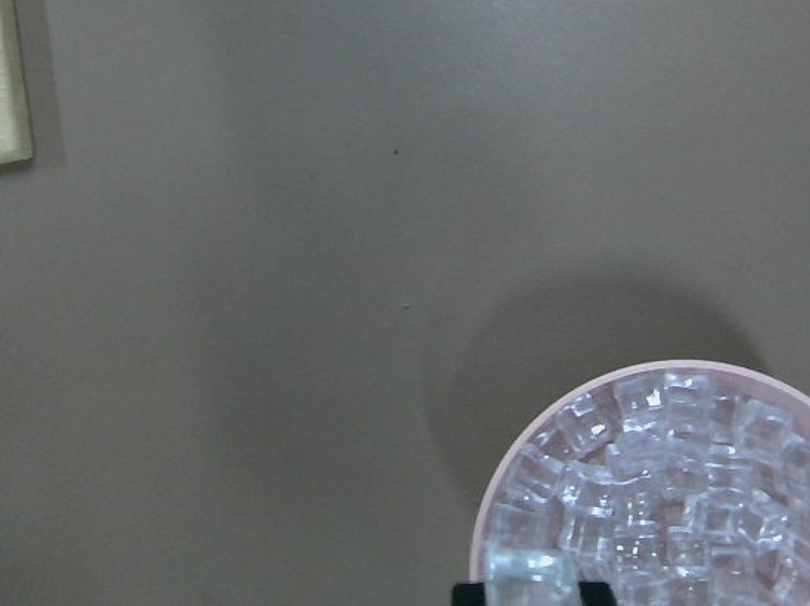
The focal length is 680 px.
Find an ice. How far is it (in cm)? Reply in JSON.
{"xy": [523, 577], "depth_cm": 13.9}
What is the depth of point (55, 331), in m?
0.429
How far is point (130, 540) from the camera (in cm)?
42.0
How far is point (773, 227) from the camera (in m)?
0.408
